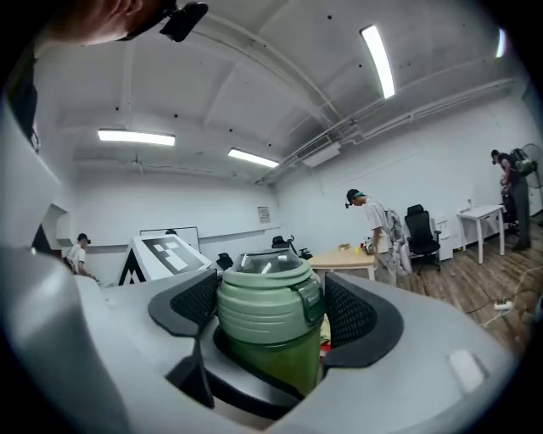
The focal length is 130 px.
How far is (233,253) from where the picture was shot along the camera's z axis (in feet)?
11.150

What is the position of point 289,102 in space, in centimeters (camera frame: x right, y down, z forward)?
(38.2, -212.6, 202.1)

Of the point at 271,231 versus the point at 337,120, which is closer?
the point at 337,120

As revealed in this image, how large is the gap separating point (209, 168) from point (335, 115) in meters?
3.429

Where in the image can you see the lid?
(266, 301)

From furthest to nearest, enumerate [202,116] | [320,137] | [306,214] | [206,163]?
[306,214], [206,163], [320,137], [202,116]

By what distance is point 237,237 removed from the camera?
11.756 ft

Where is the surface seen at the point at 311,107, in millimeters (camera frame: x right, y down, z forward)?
(819, -2050, 2034)

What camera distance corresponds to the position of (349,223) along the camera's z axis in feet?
9.760

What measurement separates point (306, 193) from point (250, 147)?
2.132 metres

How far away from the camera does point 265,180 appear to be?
13.799 ft

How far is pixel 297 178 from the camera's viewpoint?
4127mm

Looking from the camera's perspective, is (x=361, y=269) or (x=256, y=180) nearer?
(x=361, y=269)

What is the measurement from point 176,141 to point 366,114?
13.443 feet

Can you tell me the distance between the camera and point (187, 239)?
8.374 ft

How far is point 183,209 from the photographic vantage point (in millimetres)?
2779

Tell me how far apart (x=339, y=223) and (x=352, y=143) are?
2135 millimetres

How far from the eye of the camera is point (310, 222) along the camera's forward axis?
3863 mm
